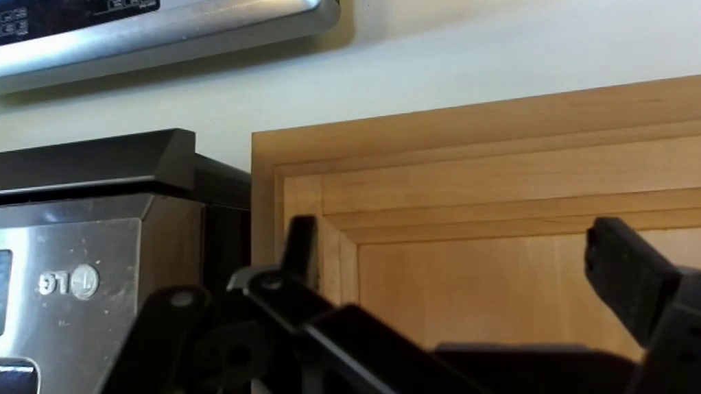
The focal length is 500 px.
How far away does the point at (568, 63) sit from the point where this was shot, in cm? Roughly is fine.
61

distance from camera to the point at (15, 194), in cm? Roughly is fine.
31

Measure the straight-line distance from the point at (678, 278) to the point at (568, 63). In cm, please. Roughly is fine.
55

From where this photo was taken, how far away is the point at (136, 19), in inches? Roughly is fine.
26

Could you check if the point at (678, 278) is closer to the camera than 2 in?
No.

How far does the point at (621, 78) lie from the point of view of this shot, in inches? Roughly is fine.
23

